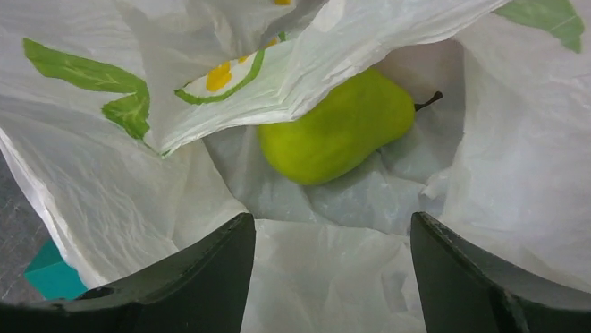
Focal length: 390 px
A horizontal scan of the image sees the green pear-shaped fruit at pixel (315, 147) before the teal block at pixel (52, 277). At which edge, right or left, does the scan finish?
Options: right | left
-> left
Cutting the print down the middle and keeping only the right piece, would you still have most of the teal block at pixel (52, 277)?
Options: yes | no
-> no
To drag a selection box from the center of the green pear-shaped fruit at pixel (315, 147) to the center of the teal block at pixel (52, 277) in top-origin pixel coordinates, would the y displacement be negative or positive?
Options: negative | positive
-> positive
